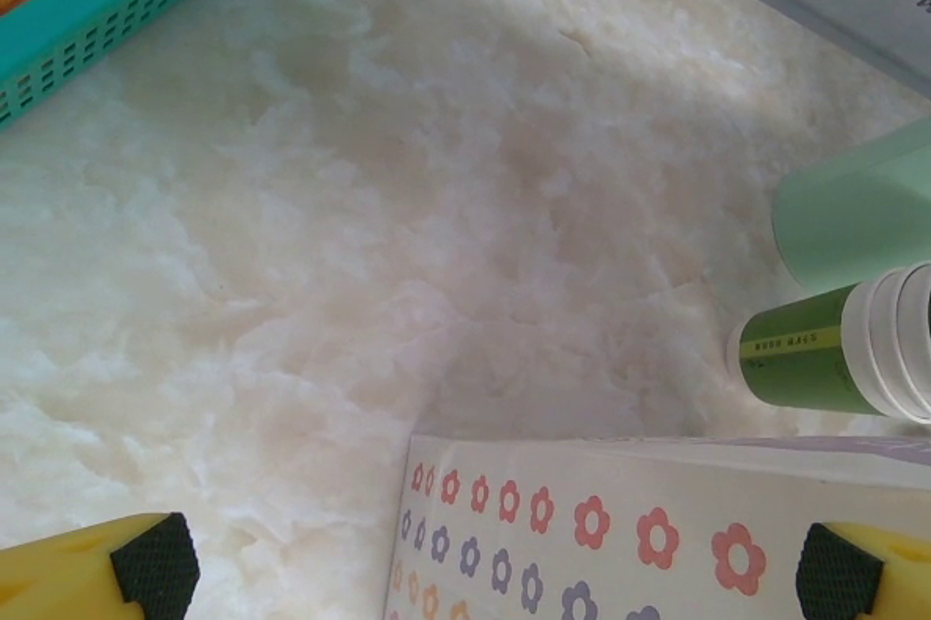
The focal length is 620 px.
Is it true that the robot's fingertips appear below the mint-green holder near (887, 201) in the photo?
Yes.
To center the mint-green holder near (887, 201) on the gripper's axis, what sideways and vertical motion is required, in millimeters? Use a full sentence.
Aligning the claw with the mint-green holder near (887, 201) in gripper coordinates takes 251 millimeters right and 30 millimeters down.
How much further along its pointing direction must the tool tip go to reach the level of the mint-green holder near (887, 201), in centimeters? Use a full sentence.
The approach depth from the fingertips to the mint-green holder near (887, 201) is about 32 centimeters.
